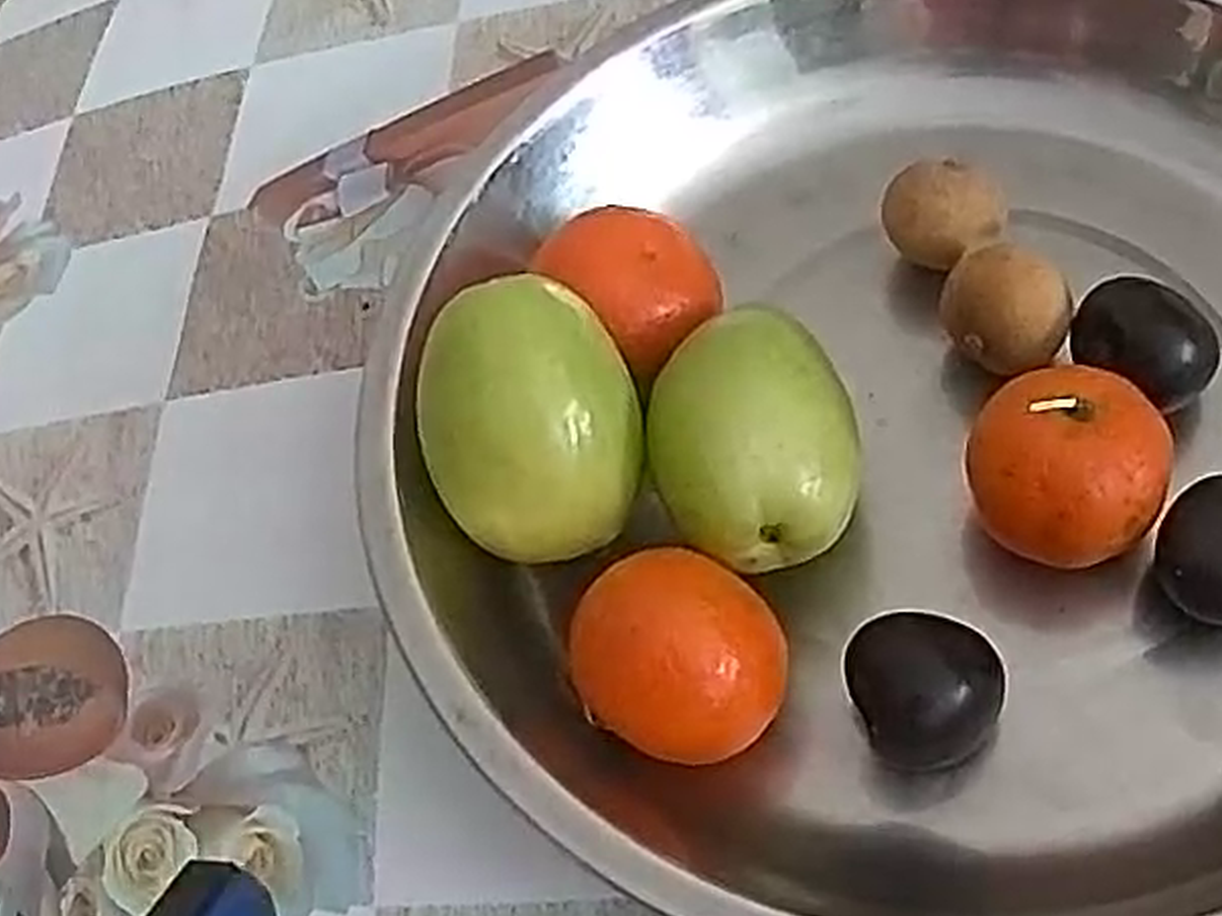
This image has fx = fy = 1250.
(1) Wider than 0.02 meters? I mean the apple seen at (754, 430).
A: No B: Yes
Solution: B
